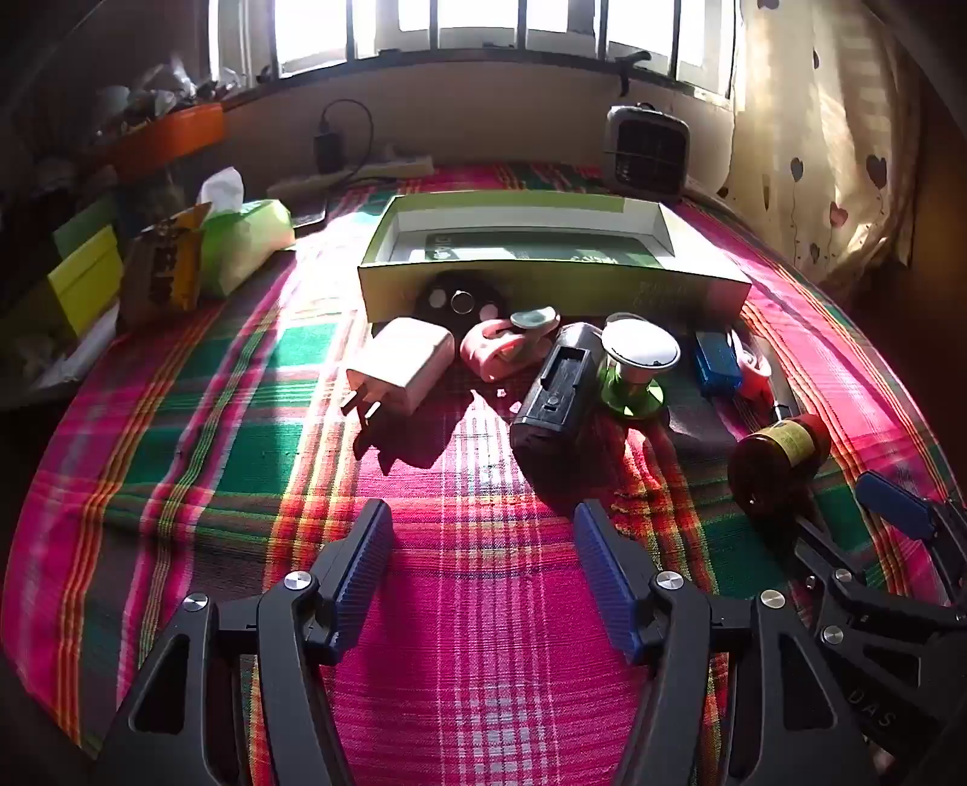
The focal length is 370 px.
- spatial distance the white charger block at <394, 372> to the plaid cloth at <199, 462>: 0.104 m.
- physical length of the white charger block: 0.049 m.
